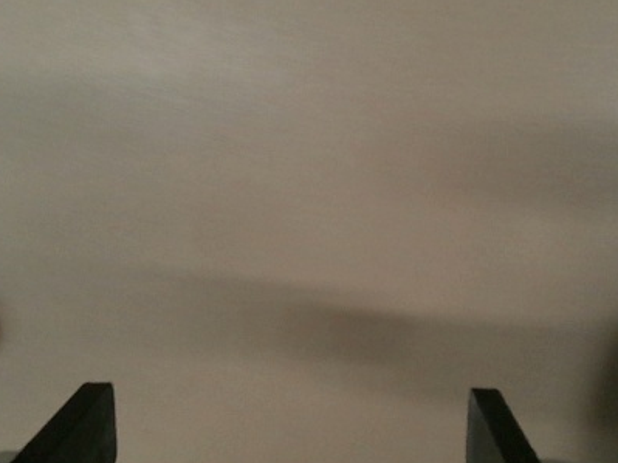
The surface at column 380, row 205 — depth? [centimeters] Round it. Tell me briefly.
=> It's about 23cm away.
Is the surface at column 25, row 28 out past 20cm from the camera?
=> Yes
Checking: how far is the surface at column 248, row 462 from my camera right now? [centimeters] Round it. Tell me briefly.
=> 26cm, roughly.
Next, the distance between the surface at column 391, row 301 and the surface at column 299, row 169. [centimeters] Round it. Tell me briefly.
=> My estimate is 6cm.
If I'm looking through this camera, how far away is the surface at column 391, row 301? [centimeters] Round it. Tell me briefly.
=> It's 24cm away.
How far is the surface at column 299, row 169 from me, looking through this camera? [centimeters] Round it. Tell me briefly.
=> The depth is 23cm.
